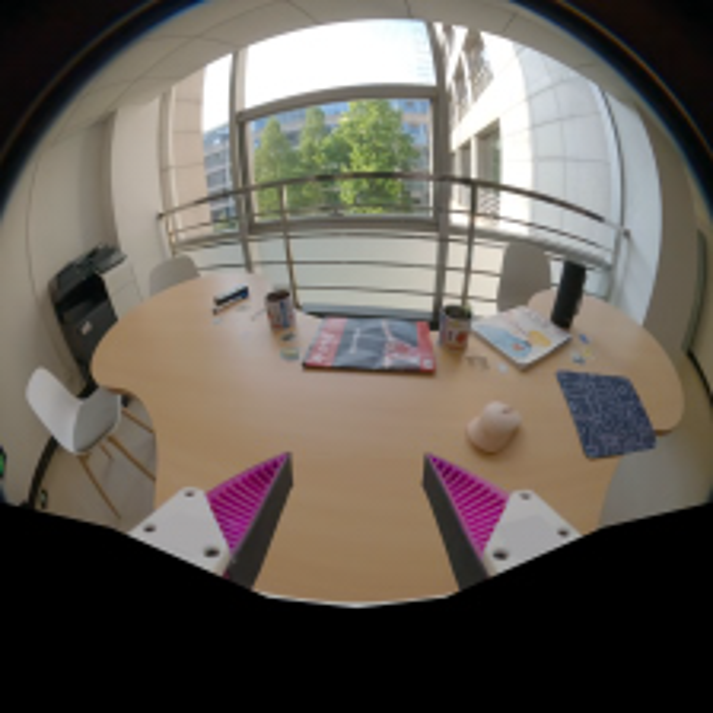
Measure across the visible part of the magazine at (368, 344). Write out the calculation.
Real size ≈ 27.8 cm
Edges: (314, 342), (431, 347)
Apparent size = √((431 − 314)² + (347 − 342)²) = 117 px
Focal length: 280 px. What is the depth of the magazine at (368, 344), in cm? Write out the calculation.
Depth = focal length × real size / apparent size = 280 × 27.8 / 117 = 66.5 cm
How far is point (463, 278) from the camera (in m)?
1.827
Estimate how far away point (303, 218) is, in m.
1.859
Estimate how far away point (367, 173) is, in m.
1.559
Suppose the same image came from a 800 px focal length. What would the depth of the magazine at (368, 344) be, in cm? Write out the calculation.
Depth = focal length × real size / apparent size = 800 × 27.8 / 117 = 190.1 cm
